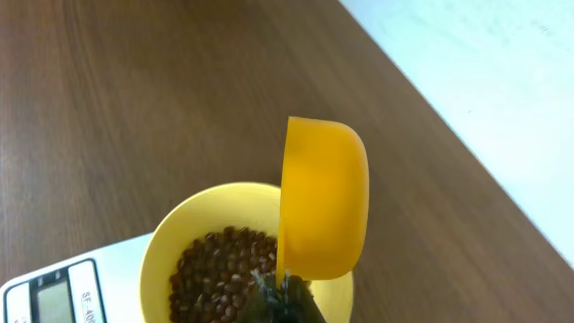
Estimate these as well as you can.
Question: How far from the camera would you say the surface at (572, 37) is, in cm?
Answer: 30.7

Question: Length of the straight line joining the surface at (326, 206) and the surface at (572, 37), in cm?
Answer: 34.2

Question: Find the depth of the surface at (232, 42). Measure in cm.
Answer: 44.6

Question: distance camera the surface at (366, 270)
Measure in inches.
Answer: 11.6

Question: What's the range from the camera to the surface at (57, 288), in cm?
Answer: 21.6

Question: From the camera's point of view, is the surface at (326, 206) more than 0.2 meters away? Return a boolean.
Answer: false

